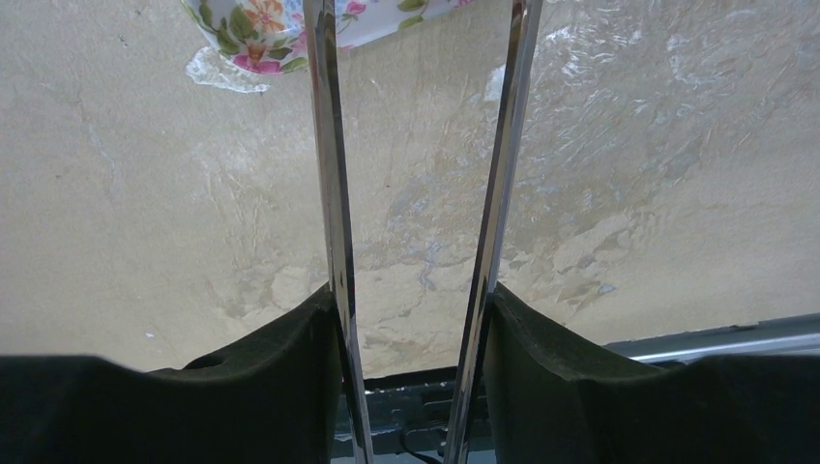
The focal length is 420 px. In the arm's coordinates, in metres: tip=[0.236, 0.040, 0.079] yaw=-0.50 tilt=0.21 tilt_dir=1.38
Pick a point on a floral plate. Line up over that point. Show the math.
Floral plate: at (242, 24)
Going straight down, the gripper lands at: (423, 174)
Error right in the image ≈ -0.067 m
Error up in the image ≈ 0.069 m
Image right, in the arm's axes = (cos(yaw), sin(yaw)) = (cos(-0.50), sin(-0.50)) = (0.878, -0.479)
Image up, in the arm's axes = (-sin(yaw), cos(yaw)) = (0.479, 0.878)
Move = error right × image right + error up × image up = -0.067 × (0.878, -0.479) + 0.069 × (0.479, 0.878) = (-0.026, 0.093) m
New position = tip + move = (0.236, 0.040) + (-0.026, 0.093) = (0.210, 0.133) m
Distance to move = √((-0.026)² + 0.093²) = 0.097 m
Lined up before moving (within 0.02 m)? 0.097 ≥ 0.02, so no
